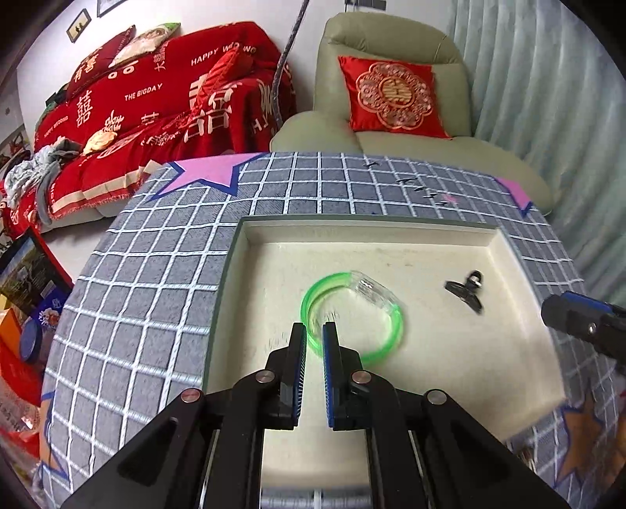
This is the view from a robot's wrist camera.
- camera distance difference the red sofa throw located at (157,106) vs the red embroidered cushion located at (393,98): 22.5cm.
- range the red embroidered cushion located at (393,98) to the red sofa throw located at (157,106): 126.0cm.
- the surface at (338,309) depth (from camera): 19.0cm.
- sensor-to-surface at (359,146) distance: 65.7cm.
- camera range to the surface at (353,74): 70.4cm.
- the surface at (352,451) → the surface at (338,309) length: 10.9cm.
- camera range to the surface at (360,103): 72.5cm.
